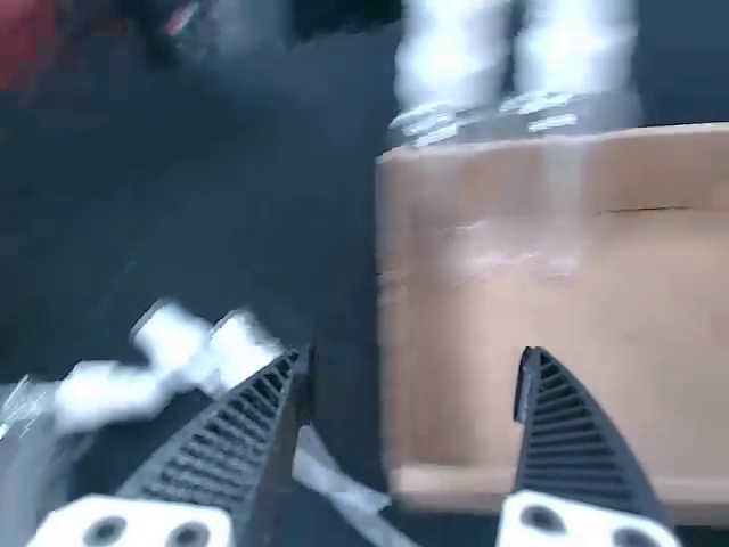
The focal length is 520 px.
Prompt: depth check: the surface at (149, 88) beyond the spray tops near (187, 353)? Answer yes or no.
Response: Yes.

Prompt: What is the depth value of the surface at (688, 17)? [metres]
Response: Approx. 0.294 metres.

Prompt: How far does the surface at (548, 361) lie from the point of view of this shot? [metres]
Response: Approx. 0.123 metres.

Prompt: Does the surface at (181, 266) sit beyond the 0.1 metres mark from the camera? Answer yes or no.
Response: Yes.

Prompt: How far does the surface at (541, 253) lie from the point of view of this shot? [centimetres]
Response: Approx. 23.7 centimetres.

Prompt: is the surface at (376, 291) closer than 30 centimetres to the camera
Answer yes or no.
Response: Yes.

